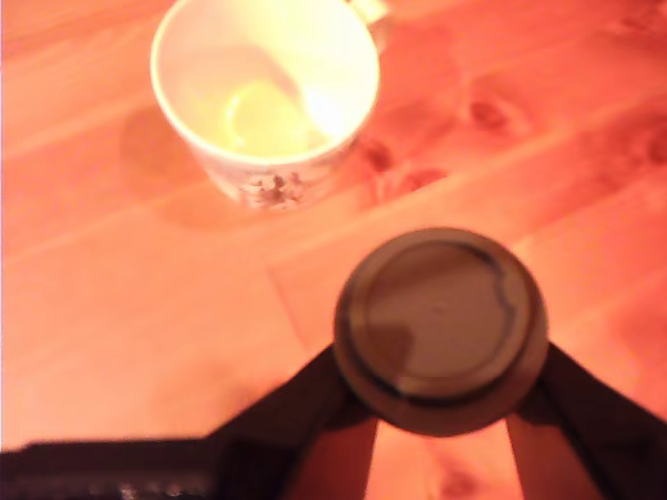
- the coffee cup vs the dark coffee capsule nearer: The dark coffee capsule.
- the dark coffee capsule width, estimated: 4 centimetres.
